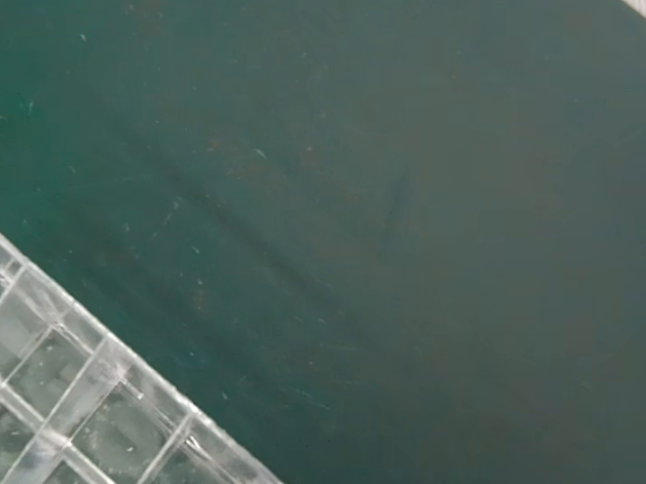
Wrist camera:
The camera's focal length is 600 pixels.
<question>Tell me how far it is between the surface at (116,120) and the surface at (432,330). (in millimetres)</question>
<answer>My estimate is 139 mm.</answer>
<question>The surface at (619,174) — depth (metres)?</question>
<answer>0.276 m or so.</answer>
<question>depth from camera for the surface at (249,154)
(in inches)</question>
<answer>Roughly 9.3 in from the viewpoint.</answer>
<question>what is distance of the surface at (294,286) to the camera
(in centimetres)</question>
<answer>Its depth is about 22.2 cm.</answer>
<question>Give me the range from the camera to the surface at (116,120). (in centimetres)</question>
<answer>The camera is 22.6 cm from the surface at (116,120).</answer>
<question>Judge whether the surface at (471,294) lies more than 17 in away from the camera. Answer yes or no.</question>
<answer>No.</answer>
